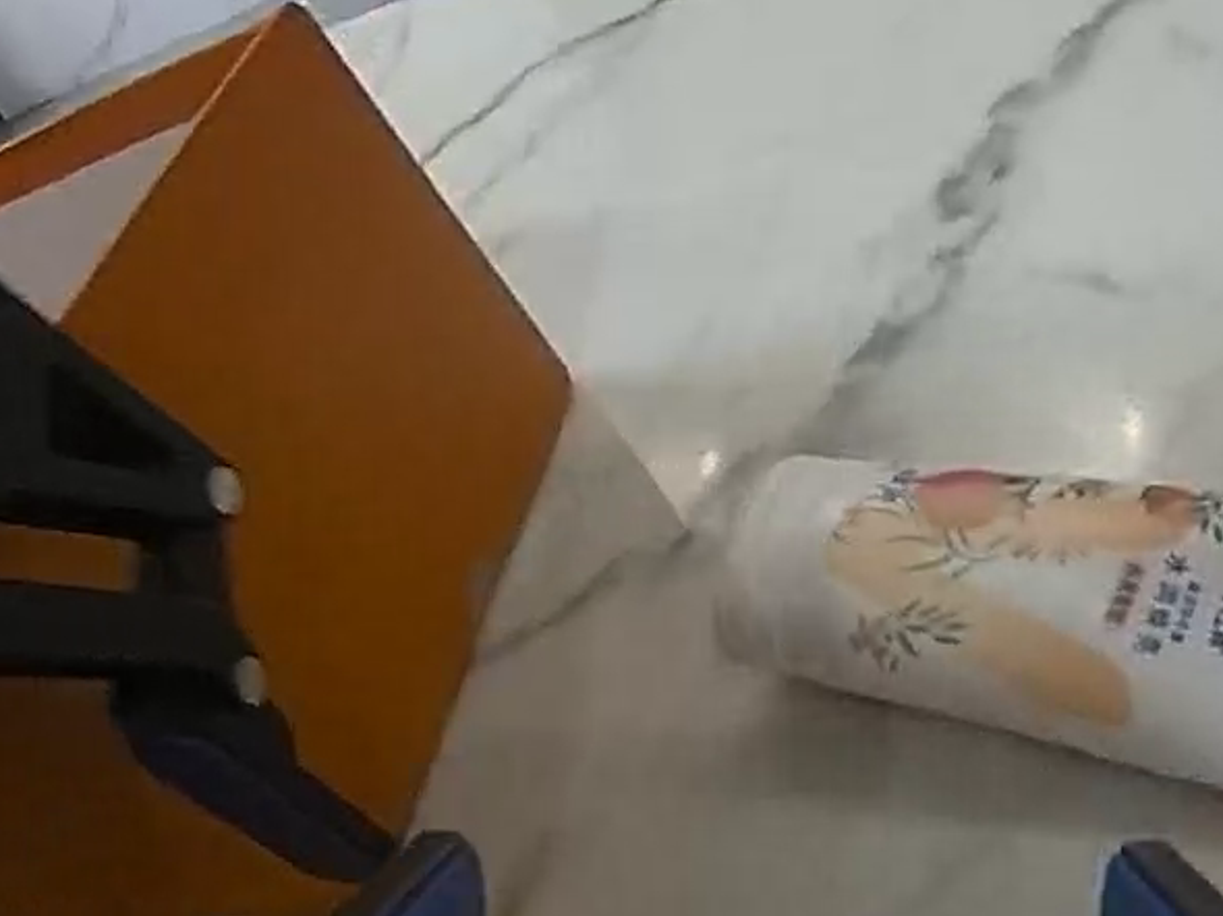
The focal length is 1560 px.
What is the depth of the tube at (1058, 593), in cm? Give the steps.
Actual span ≈ 4.4 cm
Endpoints: (1025, 739), (1086, 475)
Span in the image = √((1086 - 1025)² + (739 - 475)²) = 271 px
Distance = focal length · actual span / span in the image = 1560 · 4.4 / 271 = 25.3 cm
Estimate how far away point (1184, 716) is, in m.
0.23
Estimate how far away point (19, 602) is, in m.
0.16
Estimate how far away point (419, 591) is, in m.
0.30
